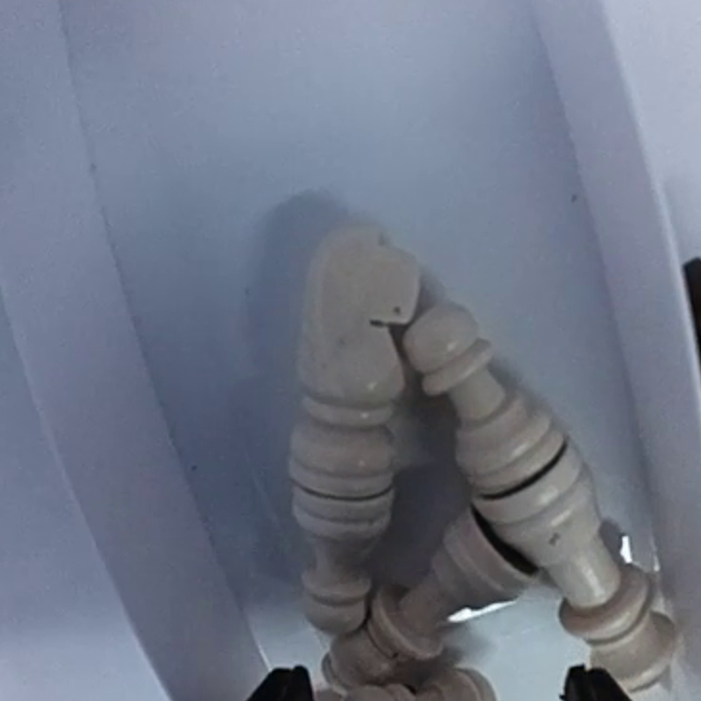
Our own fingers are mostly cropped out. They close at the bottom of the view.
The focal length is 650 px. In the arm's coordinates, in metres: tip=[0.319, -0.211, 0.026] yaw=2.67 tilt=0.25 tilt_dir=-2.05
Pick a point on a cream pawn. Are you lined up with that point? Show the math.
Cream pawn: at (529, 477)
Spot straight below the gripper: (439, 658)
Gap right in the picture ~ 0.014 m
Gap up in the picture ~ 0.035 m
Picture right, in the arm's axes = (cos(yaw), sin(yaw)) = (cos(2.67), sin(2.67)) = (-0.891, 0.454)
Picture up, in the arm's axes = (-sin(yaw), cos(yaw)) = (-0.454, -0.891)
Move = gap right * picture right + gap up * picture up = 0.014 * (-0.891, 0.454) + 0.035 * (-0.454, -0.891) = (-0.028, -0.025) m
Target = tip + move = (0.319, -0.211) + (-0.028, -0.025) = (0.291, -0.236) m
Length of the move = sqrt((-0.028)**2 + (-0.025)**2) = 0.038 m
Lined up (within 0.02 m)? 0.038 >= 0.02, so no
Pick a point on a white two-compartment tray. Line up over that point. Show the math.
White two-compartment tray: at (104, 127)
Spot straight below the gripper: (439, 658)
Gap right in the picture ~ -0.057 m
Gap up in the picture ~ 0.091 m
Picture right, in the arm's axes = (cos(yaw), sin(yaw)) = (cos(2.67), sin(2.67)) = (-0.891, 0.454)
Picture up, in the arm's axes = (-sin(yaw), cos(yaw)) = (-0.454, -0.891)
Move = gap right * picture right + gap up * picture up = -0.057 * (-0.891, 0.454) + 0.091 * (-0.454, -0.891) = (0.009, -0.107) m
Target = tip + move = (0.319, -0.211) + (0.009, -0.107) = (0.328, -0.318) m
Length of the move = sqrt(0.009**2 + (-0.107)**2) = 0.107 m
Already lined up (within 0.02 m)? 0.107 >= 0.02, so no
